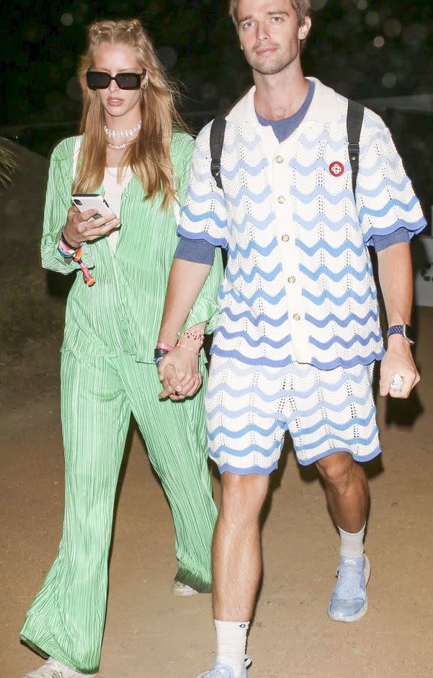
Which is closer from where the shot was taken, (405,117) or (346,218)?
(346,218)

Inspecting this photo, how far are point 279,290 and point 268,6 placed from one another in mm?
910

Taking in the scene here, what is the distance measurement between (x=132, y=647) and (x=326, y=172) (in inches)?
77.3

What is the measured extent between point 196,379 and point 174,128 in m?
1.06

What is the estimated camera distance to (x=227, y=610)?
2.88m

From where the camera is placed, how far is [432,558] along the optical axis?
13.7 ft

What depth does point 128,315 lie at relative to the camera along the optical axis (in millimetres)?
3109

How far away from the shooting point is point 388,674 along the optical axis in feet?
10.2

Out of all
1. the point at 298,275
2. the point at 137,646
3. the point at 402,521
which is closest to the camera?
the point at 298,275

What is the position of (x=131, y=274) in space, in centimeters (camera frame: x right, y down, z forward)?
(-31, -23, 313)

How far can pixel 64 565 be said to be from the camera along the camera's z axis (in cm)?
309

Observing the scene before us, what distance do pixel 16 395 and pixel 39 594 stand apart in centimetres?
485

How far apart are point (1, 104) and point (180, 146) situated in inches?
647

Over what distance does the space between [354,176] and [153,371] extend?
994 mm

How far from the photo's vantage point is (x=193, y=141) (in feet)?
10.7

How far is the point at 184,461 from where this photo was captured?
10.9 ft

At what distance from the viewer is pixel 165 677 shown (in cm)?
317

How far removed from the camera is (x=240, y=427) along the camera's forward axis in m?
2.94

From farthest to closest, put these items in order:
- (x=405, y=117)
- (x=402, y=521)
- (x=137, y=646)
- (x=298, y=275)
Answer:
(x=405, y=117) > (x=402, y=521) > (x=137, y=646) > (x=298, y=275)

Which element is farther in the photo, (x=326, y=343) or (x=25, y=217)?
(x=25, y=217)

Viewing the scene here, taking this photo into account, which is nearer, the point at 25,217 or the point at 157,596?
the point at 157,596

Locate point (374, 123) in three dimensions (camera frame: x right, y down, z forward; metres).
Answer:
(0.51, -0.70, 2.85)

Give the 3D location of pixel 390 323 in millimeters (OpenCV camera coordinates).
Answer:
(570, -52, 2851)
